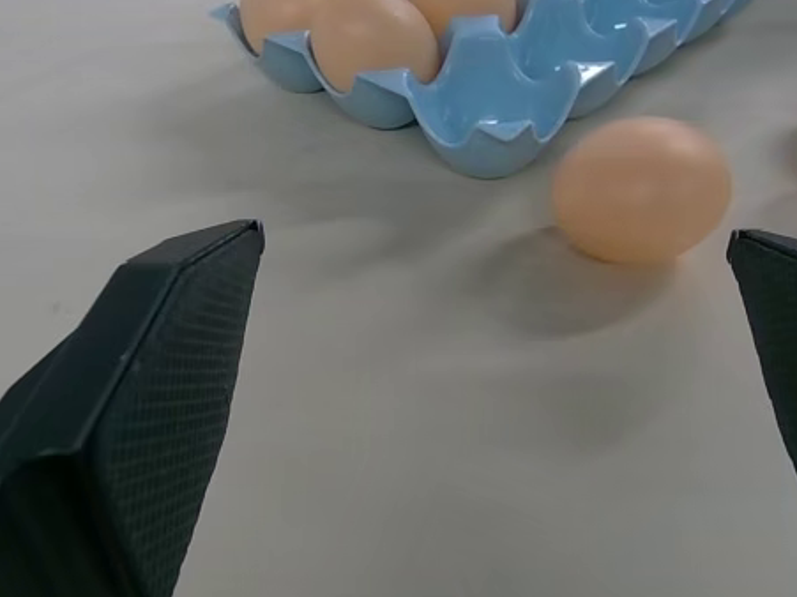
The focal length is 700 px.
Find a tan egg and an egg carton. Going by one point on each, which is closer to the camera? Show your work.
Tan egg: pixel (644, 188), depth ≈ 17.6 cm
Egg carton: pixel (506, 90), depth ≈ 23.6 cm
Compare the depths: 17.6 < 23.6
Closer: tan egg
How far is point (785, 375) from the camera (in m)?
0.088
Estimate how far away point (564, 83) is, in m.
0.226
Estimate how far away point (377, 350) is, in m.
0.169
